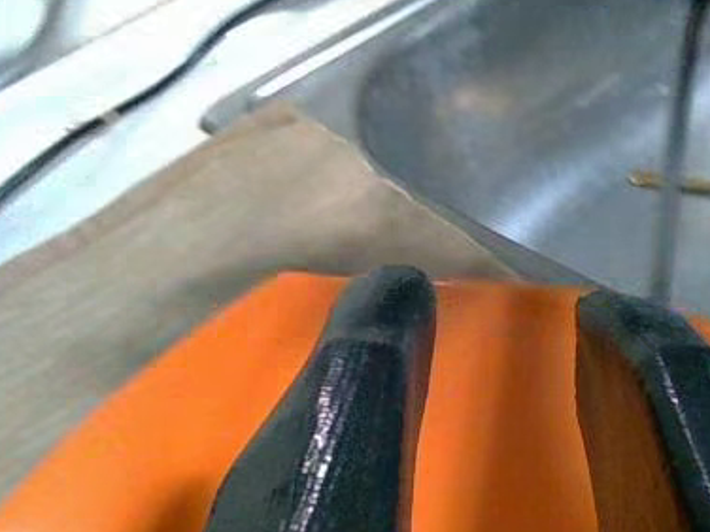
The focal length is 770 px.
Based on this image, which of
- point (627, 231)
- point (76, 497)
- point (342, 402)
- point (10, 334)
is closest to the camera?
point (342, 402)

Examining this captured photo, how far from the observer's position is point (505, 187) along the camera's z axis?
524mm

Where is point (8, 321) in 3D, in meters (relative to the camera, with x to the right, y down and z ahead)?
(-0.137, 0.022, 0.320)

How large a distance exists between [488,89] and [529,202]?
0.311ft

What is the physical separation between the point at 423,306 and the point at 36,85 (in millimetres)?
395

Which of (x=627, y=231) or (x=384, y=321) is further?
(x=627, y=231)

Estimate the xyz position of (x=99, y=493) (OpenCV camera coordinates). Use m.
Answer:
(-0.052, 0.047, 0.164)

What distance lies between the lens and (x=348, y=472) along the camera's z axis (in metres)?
0.063

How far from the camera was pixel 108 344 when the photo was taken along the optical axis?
0.960 ft

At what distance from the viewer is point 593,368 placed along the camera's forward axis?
9.0cm

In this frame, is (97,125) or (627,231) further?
(627,231)

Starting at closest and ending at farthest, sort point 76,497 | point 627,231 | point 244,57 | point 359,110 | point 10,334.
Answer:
point 76,497 < point 10,334 < point 359,110 < point 244,57 < point 627,231

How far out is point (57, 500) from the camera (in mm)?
161

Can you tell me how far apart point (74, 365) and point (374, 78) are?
0.215m

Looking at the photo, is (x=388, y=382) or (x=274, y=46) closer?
(x=388, y=382)

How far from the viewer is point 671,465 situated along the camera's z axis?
0.063 metres

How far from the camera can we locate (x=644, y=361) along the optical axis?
0.073 m

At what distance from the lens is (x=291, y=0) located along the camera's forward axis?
486 millimetres

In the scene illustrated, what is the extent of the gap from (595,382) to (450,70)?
39.2cm

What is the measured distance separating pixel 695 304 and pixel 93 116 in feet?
1.225

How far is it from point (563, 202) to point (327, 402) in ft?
1.646

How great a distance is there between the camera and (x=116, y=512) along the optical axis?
0.164m

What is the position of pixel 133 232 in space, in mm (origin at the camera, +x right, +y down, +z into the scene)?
(-94, -14, 340)
